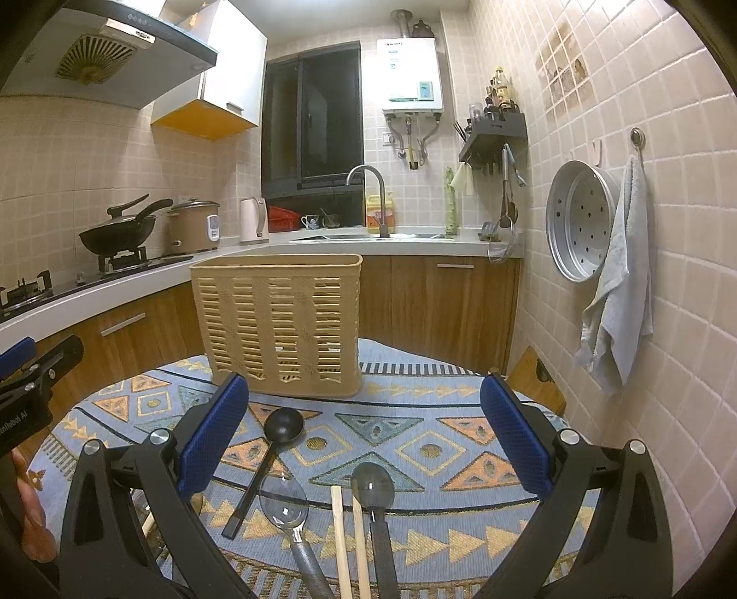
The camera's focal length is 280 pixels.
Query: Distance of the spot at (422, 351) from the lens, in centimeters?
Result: 116.7 cm
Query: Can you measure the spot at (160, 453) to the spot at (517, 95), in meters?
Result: 1.237 m
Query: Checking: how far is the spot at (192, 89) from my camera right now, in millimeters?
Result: 798 mm
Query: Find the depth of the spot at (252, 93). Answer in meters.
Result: 1.169 m
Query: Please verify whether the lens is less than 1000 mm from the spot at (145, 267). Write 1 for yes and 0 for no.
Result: 1
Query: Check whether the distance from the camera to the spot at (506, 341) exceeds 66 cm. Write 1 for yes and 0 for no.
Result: 1
